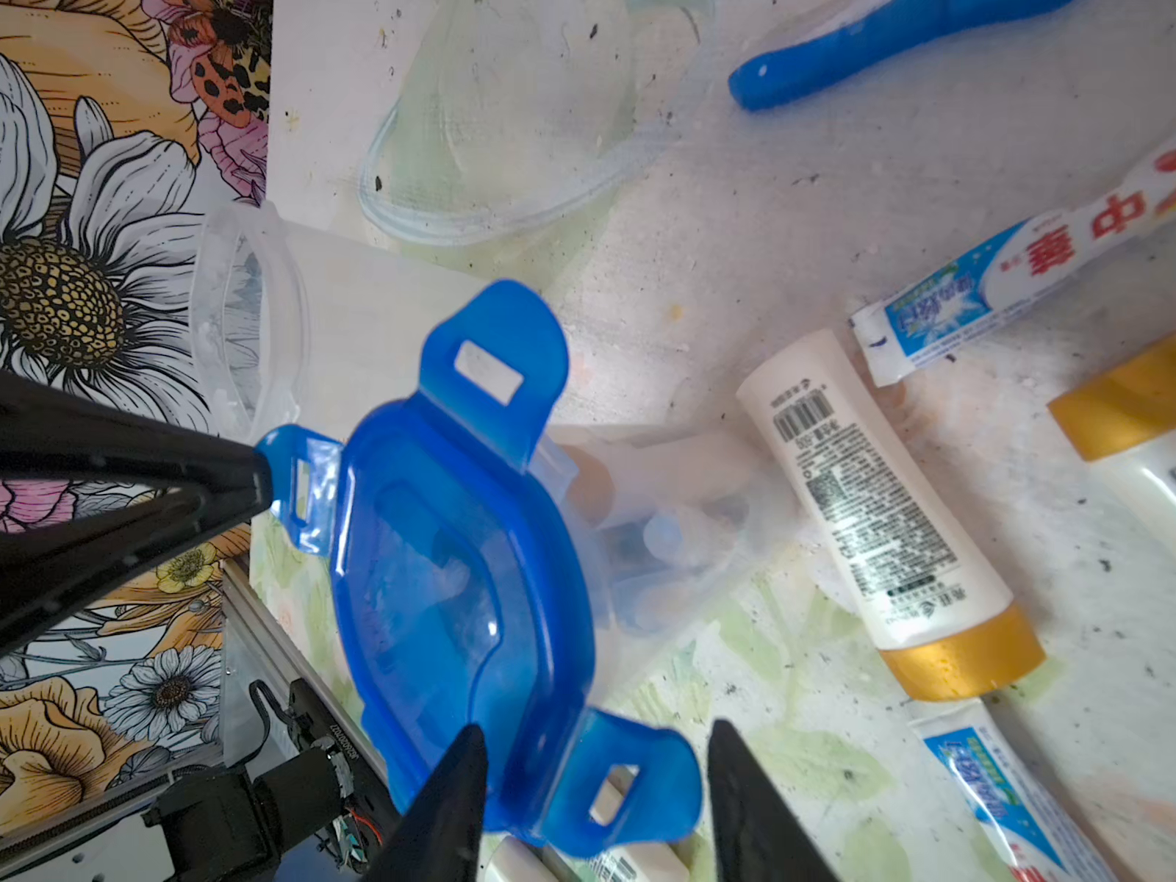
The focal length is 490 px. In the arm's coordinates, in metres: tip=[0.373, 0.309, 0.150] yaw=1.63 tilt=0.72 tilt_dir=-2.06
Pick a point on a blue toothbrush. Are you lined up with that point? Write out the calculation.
Blue toothbrush: pixel (781, 75)
Where the gripper would land if lowered straight down: (597, 742)
Gap right in the image ~ -0.011 m (as if seen from straight overhead; perspective puts the point's pixel right of the landing spot)
Gap up in the image ~ 0.172 m
Image right, in the arm's axes = (cos(yaw), sin(yaw)) = (cos(1.63), sin(1.63)) = (-0.059, 0.998)
Image up, in the arm's axes = (-sin(yaw), cos(yaw)) = (-0.998, -0.059)
Move = gap right * image right + gap up * image up = -0.011 * (-0.059, 0.998) + 0.172 * (-0.998, -0.059) = (-0.171, -0.021) m
Goal = tip + move = (0.373, 0.309) + (-0.171, -0.021) = (0.202, 0.288) m
Distance to move = sqrt((-0.171)**2 + (-0.021)**2) = 0.172 m
Lined up (within 0.02 m)? 0.172 >= 0.02, so no
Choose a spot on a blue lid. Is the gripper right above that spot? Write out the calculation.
Blue lid: pixel (434, 522)
Where the gripper would land if lowered straight down: (597, 742)
Gap right in the image ~ -0.042 m
Gap up in the image ~ 0.036 m
Image right, in the arm's axes = (cos(yaw), sin(yaw)) = (cos(1.63), sin(1.63)) = (-0.059, 0.998)
Image up, in the arm's axes = (-sin(yaw), cos(yaw)) = (-0.998, -0.059)
Move = gap right * image right + gap up * image up = -0.042 * (-0.059, 0.998) + 0.036 * (-0.998, -0.059) = (-0.033, -0.044) m
Goal = tip + move = (0.373, 0.309) + (-0.033, -0.044) = (0.340, 0.265) m
Distance to move = sqrt((-0.033)**2 + (-0.044)**2) = 0.055 m
Lined up (within 0.02 m)? 0.055 >= 0.02, so no
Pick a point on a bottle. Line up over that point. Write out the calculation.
Bottle: pixel (948, 626)
Where the gripper would land if lowered straight down: (597, 742)
Gap right in the image ~ 0.051 m
Gap up in the image ~ -0.004 m
Image right, in the arm's axes = (cos(yaw), sin(yaw)) = (cos(1.63), sin(1.63)) = (-0.059, 0.998)
Image up, in the arm's axes = (-sin(yaw), cos(yaw)) = (-0.998, -0.059)
Move = gap right * image right + gap up * image up = 0.051 * (-0.059, 0.998) + (-0.004) * (-0.998, -0.059) = (0.001, 0.051) m
Goal = tip + move = (0.373, 0.309) + (0.001, 0.051) = (0.374, 0.360) m
Distance to move = sqrt(0.001**2 + 0.051**2) = 0.051 m
Lined up before the move (within 0.02 m)? 0.051 >= 0.02, so no
